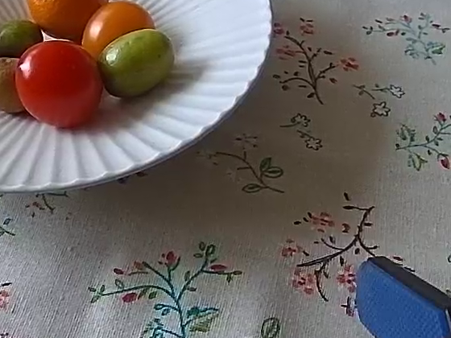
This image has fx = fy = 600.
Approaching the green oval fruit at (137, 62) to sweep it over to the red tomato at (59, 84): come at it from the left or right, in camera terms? right
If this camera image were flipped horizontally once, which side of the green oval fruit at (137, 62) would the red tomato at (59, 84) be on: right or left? right
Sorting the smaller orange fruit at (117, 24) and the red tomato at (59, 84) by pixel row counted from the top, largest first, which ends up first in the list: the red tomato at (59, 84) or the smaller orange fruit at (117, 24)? the red tomato
